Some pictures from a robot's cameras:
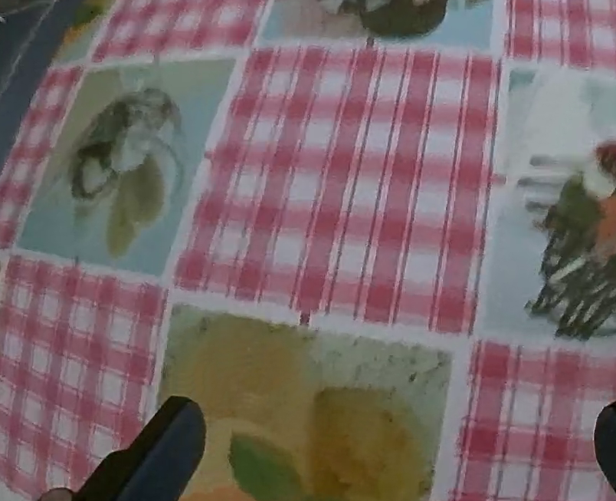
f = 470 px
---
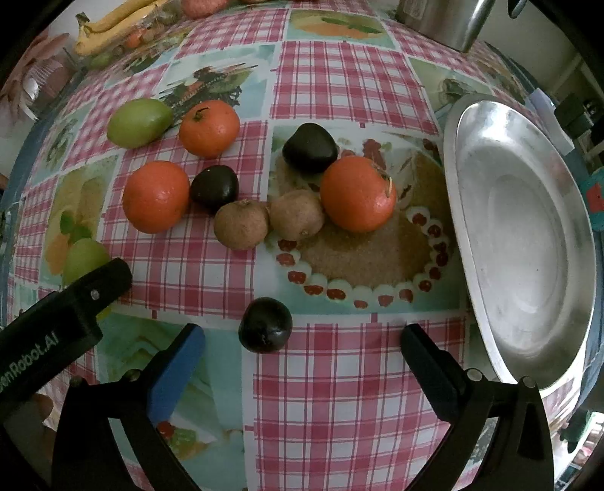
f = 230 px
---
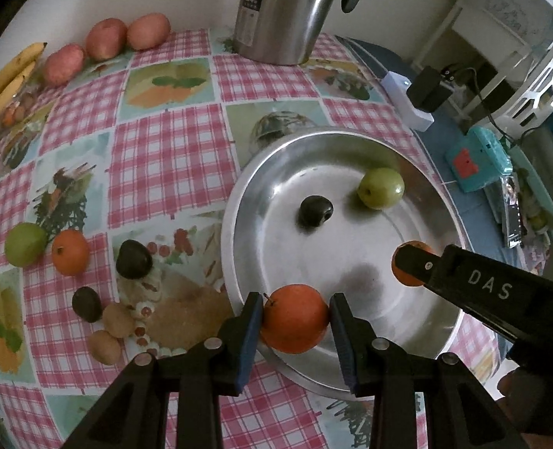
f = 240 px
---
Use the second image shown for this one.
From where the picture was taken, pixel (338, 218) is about 10 centimeters away.
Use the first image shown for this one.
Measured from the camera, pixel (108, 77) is 26 centimeters away.
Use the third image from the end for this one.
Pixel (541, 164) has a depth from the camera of 17 centimeters.
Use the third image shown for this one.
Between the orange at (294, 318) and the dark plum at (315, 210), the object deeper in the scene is the dark plum.
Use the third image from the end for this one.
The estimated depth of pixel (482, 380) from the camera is 15 centimeters.
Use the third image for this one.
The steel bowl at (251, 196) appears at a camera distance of 18 centimeters.
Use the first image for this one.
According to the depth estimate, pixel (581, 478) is 13 centimeters from the camera.
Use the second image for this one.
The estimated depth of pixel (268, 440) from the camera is 10 centimeters.
